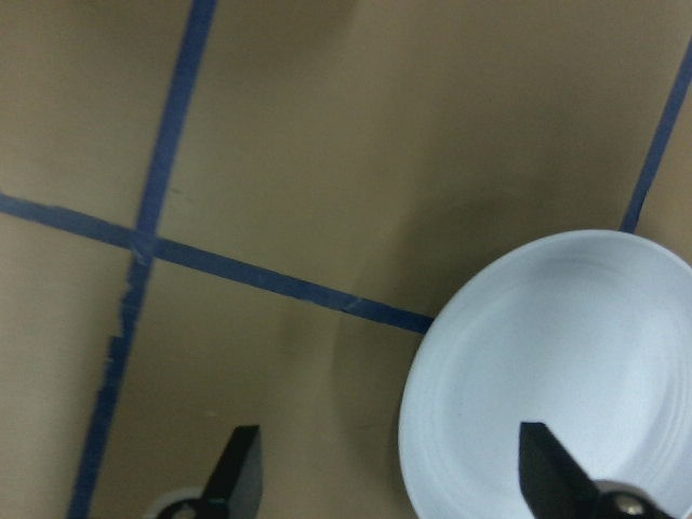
Estimate the camera's range to the point at <342, 227>. No need to be exact. Tell me briefly.
Answer:
Roughly 249mm from the viewpoint.
So how far away from us is the point at <176, 157> in this picture? No need to be exact. Tell me briefly.
Answer:
Approximately 229mm.
Is the camera closer to the point at <571, 431> than to the point at <131, 421>?
Answer:
no
Looking at this photo, what's the depth of the point at <359, 455>? No need to be exact. Tell me briefly.
Answer:
270mm or so.
